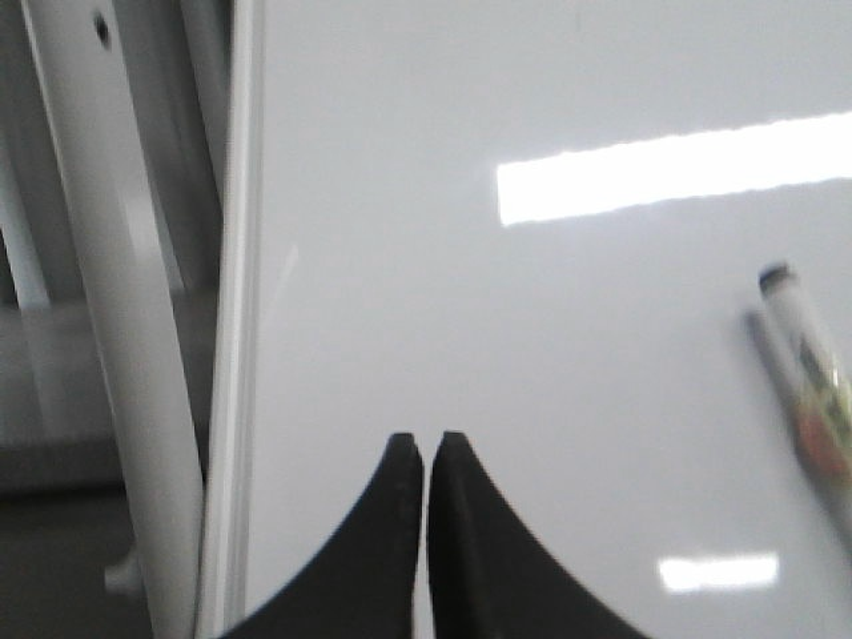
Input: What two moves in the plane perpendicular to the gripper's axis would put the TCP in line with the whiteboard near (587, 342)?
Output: 0.076 m to the right, 0.054 m down
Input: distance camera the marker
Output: 0.253 m
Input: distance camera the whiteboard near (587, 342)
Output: 0.297 m
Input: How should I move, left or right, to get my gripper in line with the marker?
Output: right
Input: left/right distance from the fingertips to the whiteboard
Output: 0.076 m to the right
